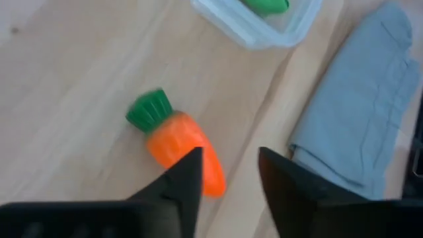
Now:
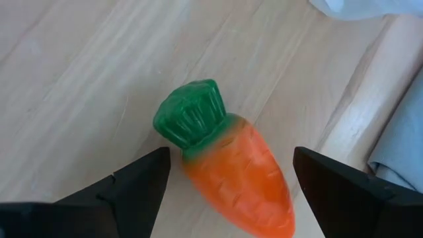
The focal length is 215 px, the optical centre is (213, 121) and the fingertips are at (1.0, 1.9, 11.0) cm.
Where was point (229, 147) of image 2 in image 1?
[170, 126]
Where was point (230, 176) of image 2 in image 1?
[171, 143]
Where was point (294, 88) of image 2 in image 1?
[226, 94]
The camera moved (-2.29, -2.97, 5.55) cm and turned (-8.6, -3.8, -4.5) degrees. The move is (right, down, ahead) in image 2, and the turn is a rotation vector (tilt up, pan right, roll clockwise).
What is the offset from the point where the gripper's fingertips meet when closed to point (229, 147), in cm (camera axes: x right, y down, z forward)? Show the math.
Same point in image 1: (170, 126)
Lens distortion: small
Corrected for the turn = (170, 126) rotated by (8.6, 3.8, 4.5) degrees = (185, 91)
Shift in y = 91 - 147 = -56 px
Pixels from centre = 91 - 121 = -30 px
Depth = (focal length * move down - pixels from centre * move ahead) / shift = (215 * (-2.97) - (-30) * 5.55) / (-56) = (-638.55 - (-166.5)) / (-56) = -472.05 / (-56) = 8.4 cm
Right of the camera = (x - centre x) * depth / focal length = (229 - 213) * 8.4 / 215 = 0.6 cm
Down from the camera = (y - centre y) * depth / focal length = (147 - 121) * 8.4 / 215 = 1.0 cm
From the fingertips = (right, down, depth) - fingertips = (0.6, 1.0, 8.4) - (1.0, 1.9, 11.0) = (-0.4, -0.9, -2.6) cm
If I closed now, would that point be between the fingertips? maybe
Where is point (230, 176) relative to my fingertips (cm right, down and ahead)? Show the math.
Same point in image 1: (171, 143)
Lens distortion: small
Corrected for the turn = (171, 143) rotated by (8.6, 3.8, 4.5) degrees = (185, 108)
Shift in y = 108 - 176 = -68 px
Pixels from centre = 108 - 121 = -13 px
Depth = (focal length * move down - pixels from centre * move ahead) / shift = (215 * (-2.97) - (-13) * 5.55) / (-68) = (-638.55 - (-72.15)) / (-68) = -566.4 / (-68) = 8.3 cm
Right of the camera = (x - centre x) * depth / focal length = (230 - 213) * 8.3 / 215 = 0.7 cm
Down from the camera = (y - centre y) * depth / focal length = (176 - 121) * 8.3 / 215 = 2.1 cm
From the fingertips = (right, down, depth) - fingertips = (0.7, 2.1, 8.3) - (1.0, 1.9, 11.0) = (-0.3, 0.2, -2.7) cm
If I closed now, would that point be between the fingertips? maybe
